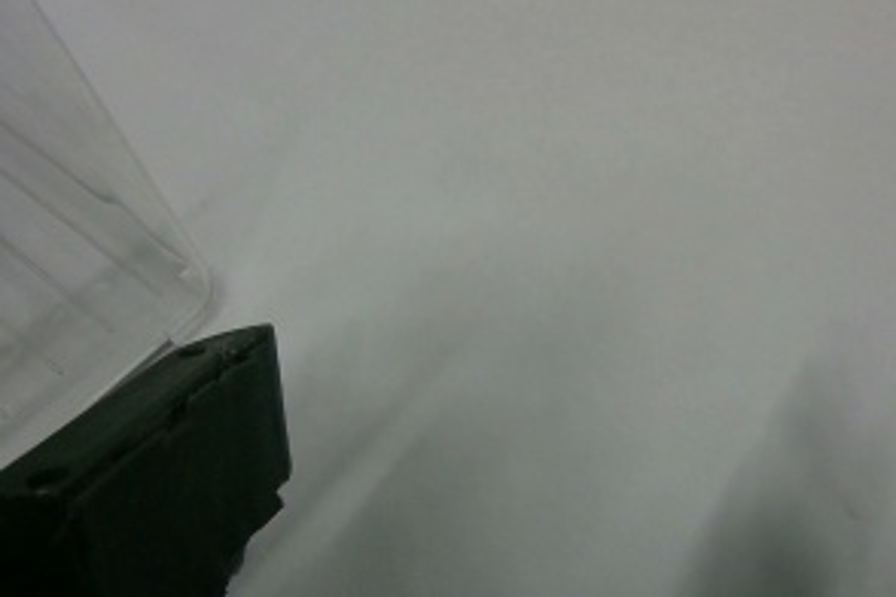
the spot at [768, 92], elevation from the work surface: 0.0 cm
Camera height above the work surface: 11.5 cm
